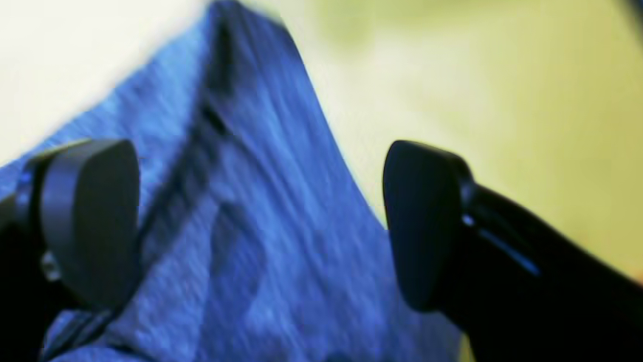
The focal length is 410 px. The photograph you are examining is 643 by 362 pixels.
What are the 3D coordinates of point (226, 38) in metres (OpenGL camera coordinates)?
(-0.039, 0.058, -0.164)

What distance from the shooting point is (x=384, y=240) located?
0.522 ft

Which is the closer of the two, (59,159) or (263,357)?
(59,159)

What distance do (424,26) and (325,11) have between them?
0.04m

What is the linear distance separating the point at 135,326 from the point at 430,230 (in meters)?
0.13

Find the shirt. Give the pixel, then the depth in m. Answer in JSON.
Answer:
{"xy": [252, 276], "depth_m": 0.159}

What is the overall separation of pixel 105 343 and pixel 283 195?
0.09 meters

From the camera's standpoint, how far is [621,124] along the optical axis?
0.537 ft

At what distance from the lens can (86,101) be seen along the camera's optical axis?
16.9 cm

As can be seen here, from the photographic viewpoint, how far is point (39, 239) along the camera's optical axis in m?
0.07

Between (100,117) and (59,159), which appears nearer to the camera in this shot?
(59,159)

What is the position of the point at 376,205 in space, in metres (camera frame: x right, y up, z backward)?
(0.021, -0.009, -0.161)

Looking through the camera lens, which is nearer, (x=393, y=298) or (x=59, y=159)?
(x=59, y=159)

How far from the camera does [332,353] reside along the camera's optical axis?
156mm

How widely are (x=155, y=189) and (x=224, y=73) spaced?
55 mm

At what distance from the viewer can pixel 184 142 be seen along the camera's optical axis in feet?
0.53

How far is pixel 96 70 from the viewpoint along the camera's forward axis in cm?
17.0

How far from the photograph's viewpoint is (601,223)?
6.36 inches
